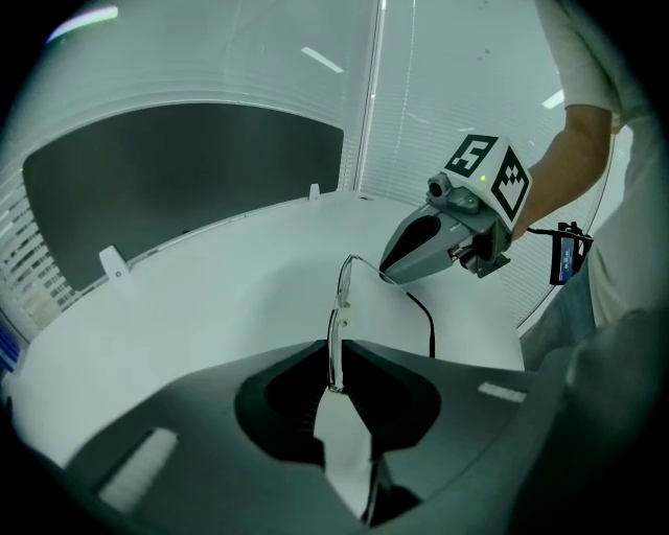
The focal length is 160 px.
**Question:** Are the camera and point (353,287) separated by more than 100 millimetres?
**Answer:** yes

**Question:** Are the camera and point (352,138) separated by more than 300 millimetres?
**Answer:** yes

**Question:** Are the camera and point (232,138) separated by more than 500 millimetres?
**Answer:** no

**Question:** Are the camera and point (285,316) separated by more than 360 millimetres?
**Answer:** no

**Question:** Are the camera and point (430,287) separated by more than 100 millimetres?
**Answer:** yes

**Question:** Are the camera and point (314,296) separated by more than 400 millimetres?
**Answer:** no

